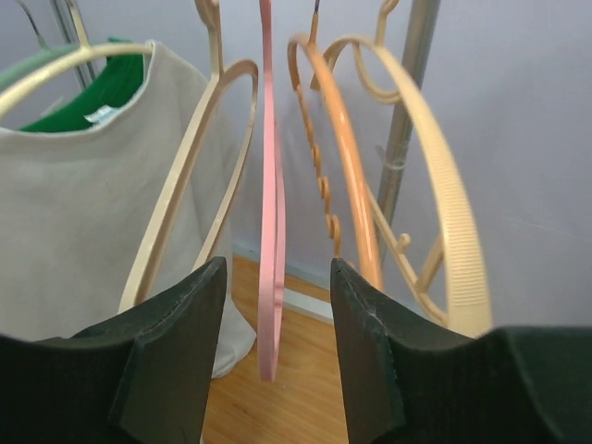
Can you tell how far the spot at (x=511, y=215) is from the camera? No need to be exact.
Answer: 48 cm
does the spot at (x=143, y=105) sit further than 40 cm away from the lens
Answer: no
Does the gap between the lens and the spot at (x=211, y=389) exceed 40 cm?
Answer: yes
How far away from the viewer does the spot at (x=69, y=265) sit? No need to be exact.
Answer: 27 cm
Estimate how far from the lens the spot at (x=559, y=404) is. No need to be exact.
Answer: 3 cm
